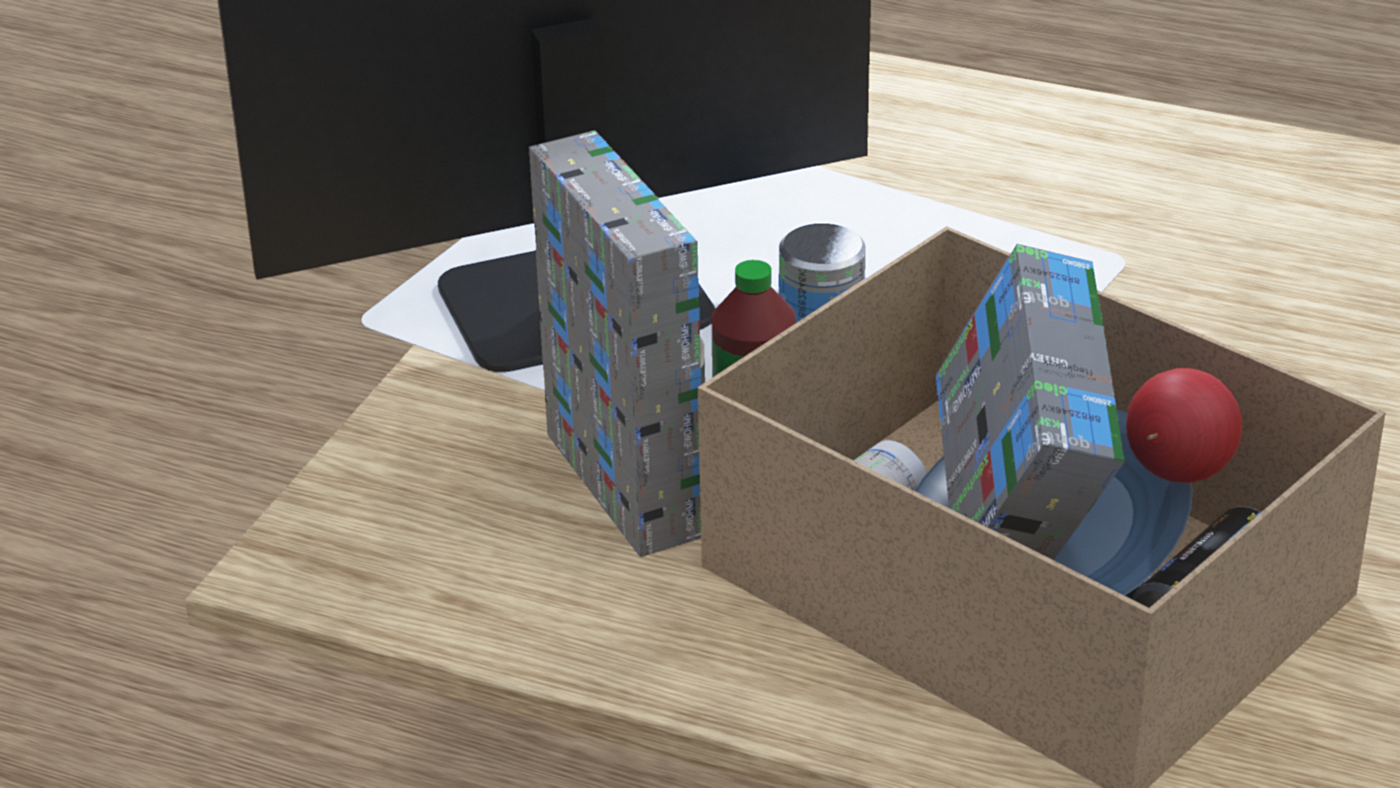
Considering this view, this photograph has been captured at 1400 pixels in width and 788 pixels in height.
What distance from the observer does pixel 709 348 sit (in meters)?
2.31

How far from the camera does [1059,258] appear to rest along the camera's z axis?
195.8 cm

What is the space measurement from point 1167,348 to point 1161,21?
2815mm

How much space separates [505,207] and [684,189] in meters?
0.16

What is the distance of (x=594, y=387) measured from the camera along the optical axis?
2.06 m

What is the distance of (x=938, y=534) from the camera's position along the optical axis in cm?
185.2

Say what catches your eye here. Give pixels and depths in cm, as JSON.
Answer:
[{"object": "monitor", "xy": [497, 82], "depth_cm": 221.8}]

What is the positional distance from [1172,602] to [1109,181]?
0.84m

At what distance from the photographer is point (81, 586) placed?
11.427 feet

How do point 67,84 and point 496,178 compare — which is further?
point 67,84

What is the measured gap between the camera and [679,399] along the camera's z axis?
2.01 metres

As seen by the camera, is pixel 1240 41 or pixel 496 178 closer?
pixel 496 178

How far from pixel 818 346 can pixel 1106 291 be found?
0.42 meters

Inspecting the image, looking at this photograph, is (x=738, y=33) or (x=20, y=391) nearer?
(x=738, y=33)

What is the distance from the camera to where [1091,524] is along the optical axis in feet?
6.49

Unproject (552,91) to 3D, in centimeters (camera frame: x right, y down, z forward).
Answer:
(-12.3, -25.2, 221.0)

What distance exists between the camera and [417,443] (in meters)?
2.20

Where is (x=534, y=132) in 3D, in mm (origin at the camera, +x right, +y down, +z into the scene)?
(-141, -222, 2256)
